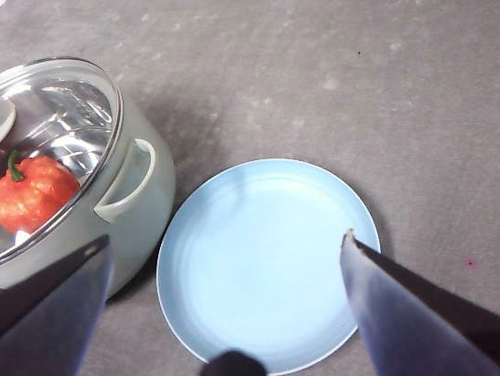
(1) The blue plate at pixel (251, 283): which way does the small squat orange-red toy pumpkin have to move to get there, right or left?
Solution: Right.
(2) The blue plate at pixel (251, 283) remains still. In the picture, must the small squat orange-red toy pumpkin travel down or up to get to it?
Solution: Down.
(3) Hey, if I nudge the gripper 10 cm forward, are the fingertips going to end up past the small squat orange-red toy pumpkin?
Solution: Nope.
